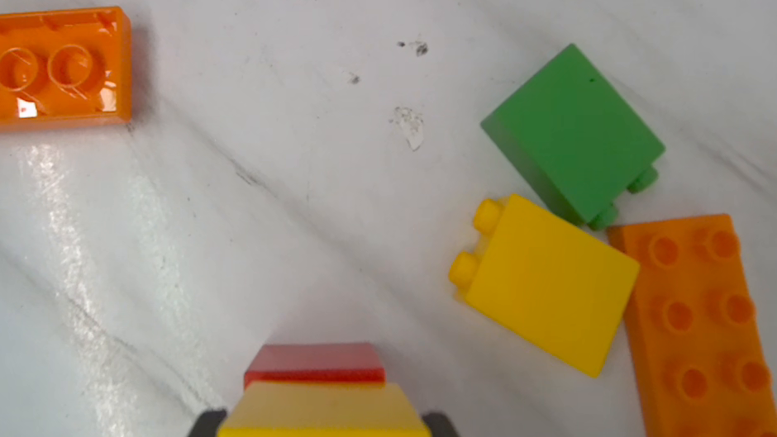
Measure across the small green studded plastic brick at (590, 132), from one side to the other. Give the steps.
Physical size ≈ 3.4 cm
Opposite edges: (530, 186), (625, 102)
Size in pixels = √((625 - 530)² + (186 - 102)²) = 127 px
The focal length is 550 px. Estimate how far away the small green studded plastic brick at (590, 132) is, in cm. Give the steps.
Distance = focal length × physical size / size in pixels = 550 × 3.4 / 127 = 14.7 cm
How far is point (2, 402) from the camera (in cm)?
15.7
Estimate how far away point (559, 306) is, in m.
0.147
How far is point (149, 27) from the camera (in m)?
0.178
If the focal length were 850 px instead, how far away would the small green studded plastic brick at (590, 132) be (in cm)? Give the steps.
Distance = focal length × physical size / size in pixels = 850 × 3.4 / 127 = 22.8 cm
